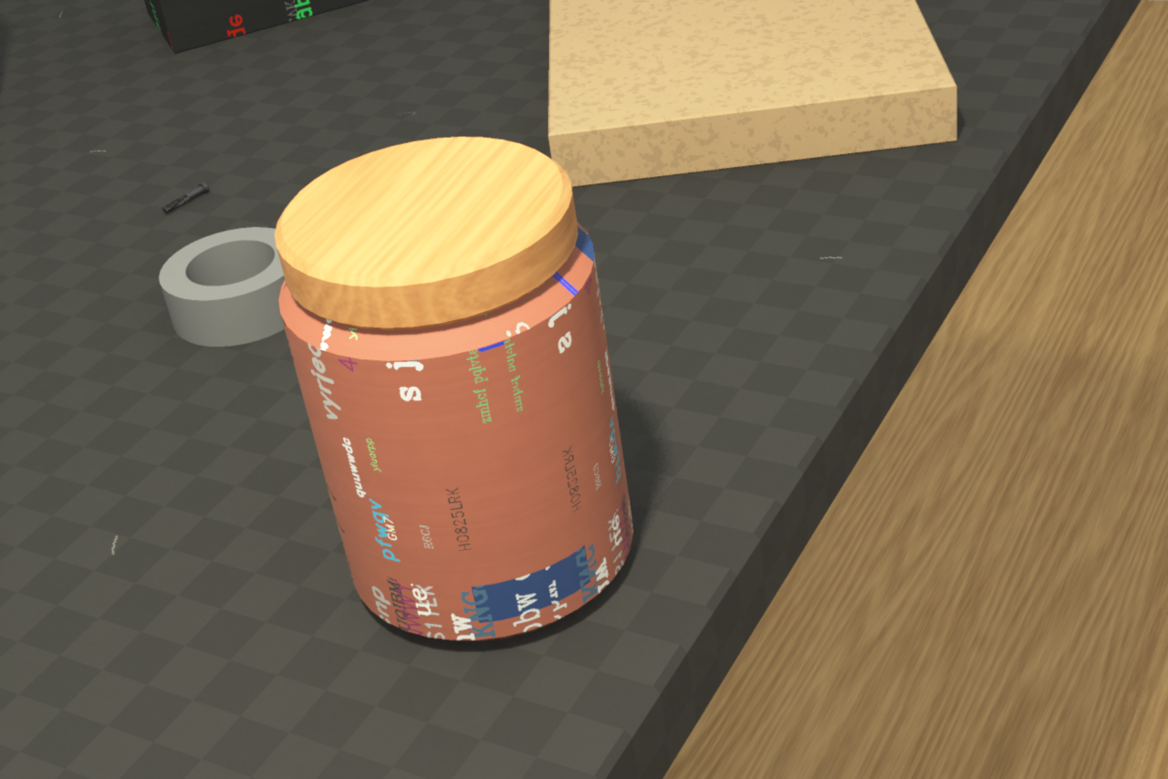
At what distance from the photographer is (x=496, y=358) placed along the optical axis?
386 millimetres

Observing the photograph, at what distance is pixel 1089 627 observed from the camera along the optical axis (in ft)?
5.698

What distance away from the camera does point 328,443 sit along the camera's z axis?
41.3cm

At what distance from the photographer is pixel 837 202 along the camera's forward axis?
2.002 feet

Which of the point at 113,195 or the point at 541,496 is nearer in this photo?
the point at 541,496

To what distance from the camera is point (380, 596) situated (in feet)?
1.429

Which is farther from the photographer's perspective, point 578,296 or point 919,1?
point 919,1

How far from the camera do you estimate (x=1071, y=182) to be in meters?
2.512

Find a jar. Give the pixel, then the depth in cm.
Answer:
(458, 384), 38.6 cm

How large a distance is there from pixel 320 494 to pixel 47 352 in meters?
0.151

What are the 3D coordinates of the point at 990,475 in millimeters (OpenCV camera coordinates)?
(479, 102, 1963)

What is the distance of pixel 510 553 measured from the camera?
41.6 centimetres

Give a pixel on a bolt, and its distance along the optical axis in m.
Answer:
[186,197], 0.676 m

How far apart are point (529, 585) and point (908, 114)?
0.292 meters

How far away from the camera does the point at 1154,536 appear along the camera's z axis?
1838 millimetres

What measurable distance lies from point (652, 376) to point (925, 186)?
14.8 centimetres

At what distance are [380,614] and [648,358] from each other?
0.143 metres

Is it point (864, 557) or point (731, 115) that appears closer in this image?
point (731, 115)

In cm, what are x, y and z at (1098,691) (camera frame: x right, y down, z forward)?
(51.3, 30.2, 166.1)
